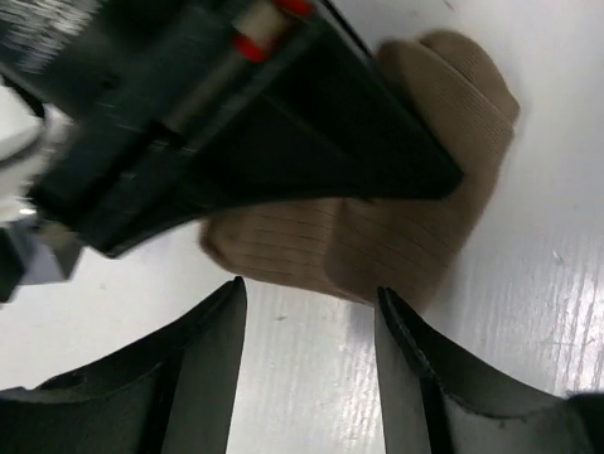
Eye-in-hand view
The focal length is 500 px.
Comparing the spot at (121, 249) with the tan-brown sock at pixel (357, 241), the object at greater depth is the tan-brown sock at pixel (357, 241).
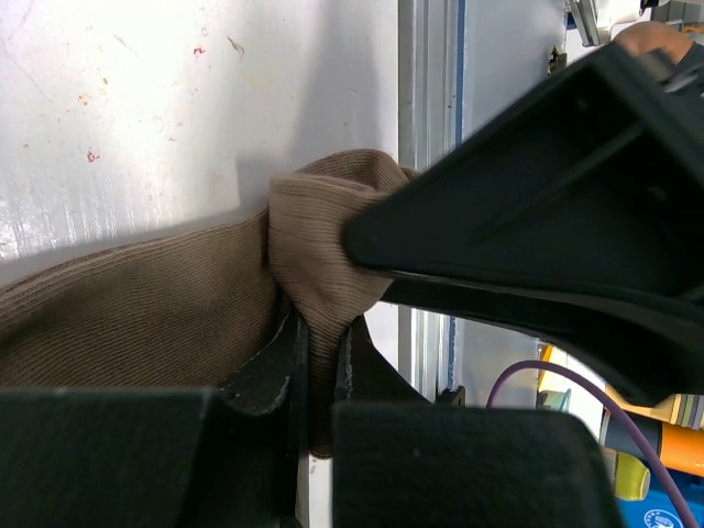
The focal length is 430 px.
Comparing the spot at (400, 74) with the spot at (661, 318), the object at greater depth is the spot at (400, 74).
